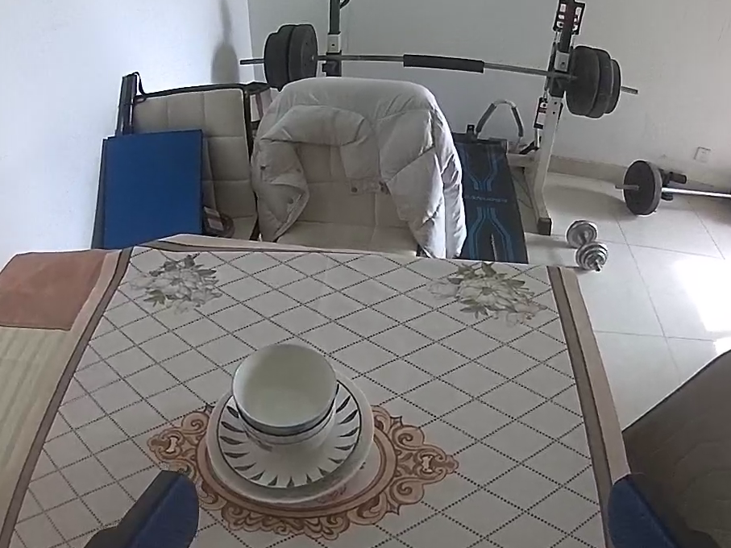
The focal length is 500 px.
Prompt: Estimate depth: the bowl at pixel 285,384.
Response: 21.4 in.

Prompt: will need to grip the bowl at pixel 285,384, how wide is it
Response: 4.4 in.

